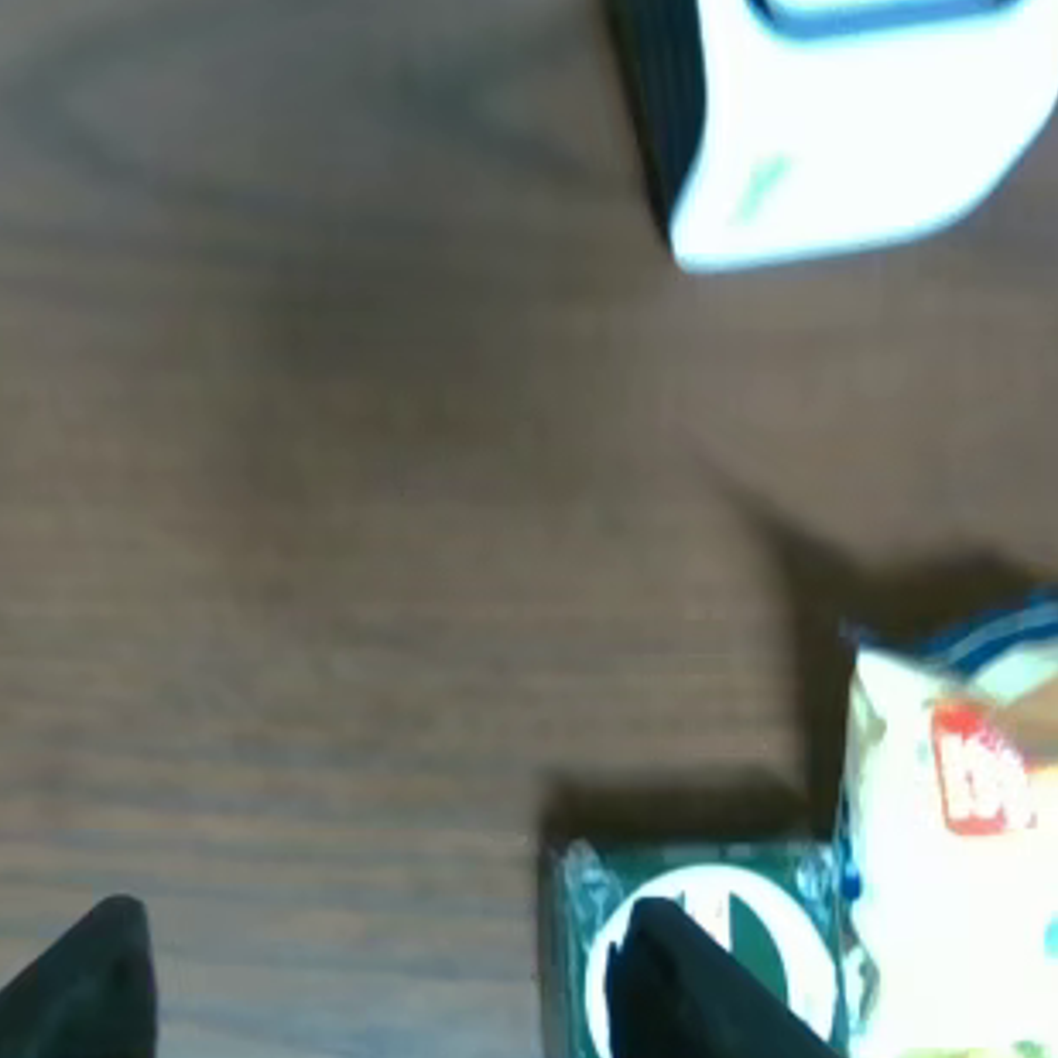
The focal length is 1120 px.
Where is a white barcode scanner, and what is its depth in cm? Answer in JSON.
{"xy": [840, 73], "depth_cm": 24.0}
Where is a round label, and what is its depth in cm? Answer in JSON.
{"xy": [751, 915], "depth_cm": 24.6}
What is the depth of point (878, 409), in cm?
29.5
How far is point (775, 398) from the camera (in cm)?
29.4
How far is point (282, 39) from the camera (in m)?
0.303
